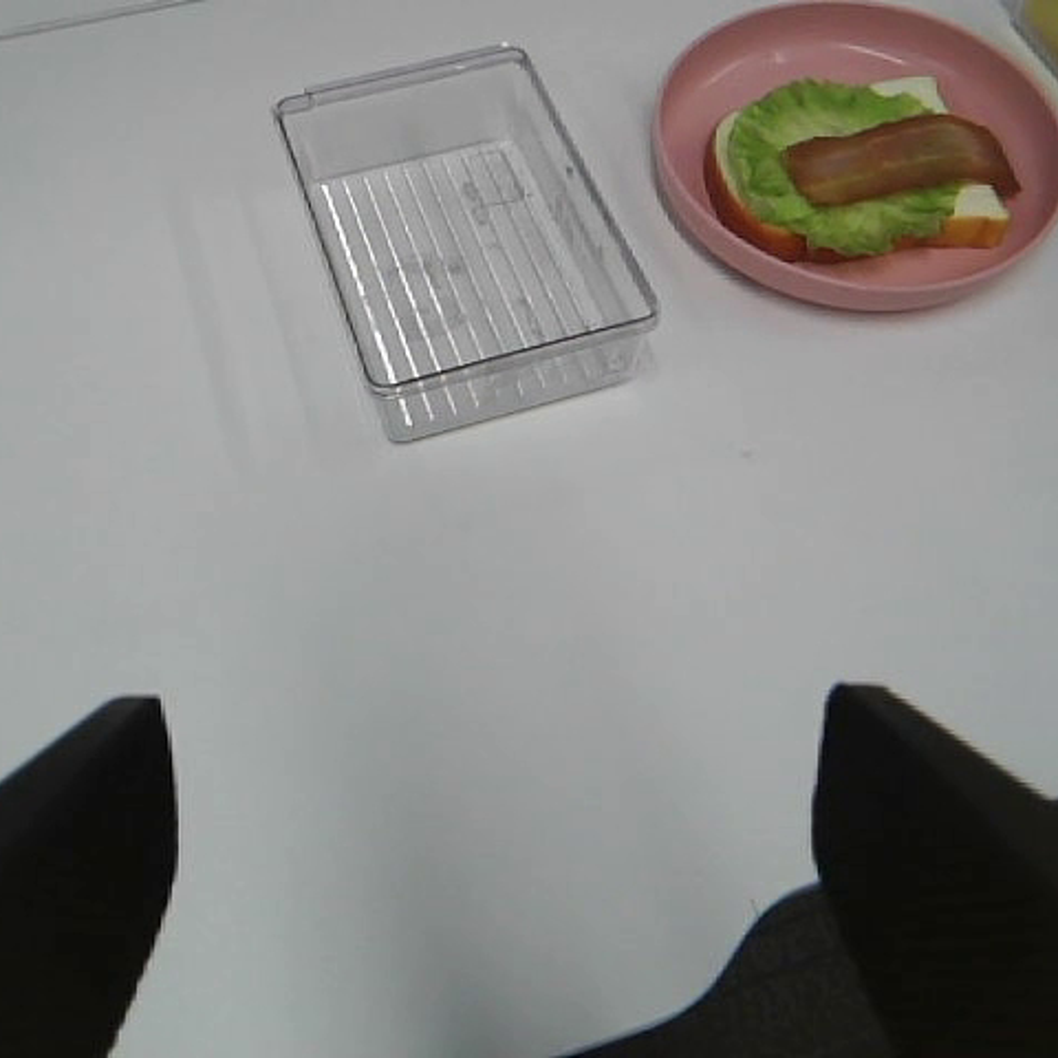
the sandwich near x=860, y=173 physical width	15.0 cm
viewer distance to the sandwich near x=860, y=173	53.6 cm
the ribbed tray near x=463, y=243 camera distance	55.6 cm
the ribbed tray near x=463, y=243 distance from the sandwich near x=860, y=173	19.8 cm
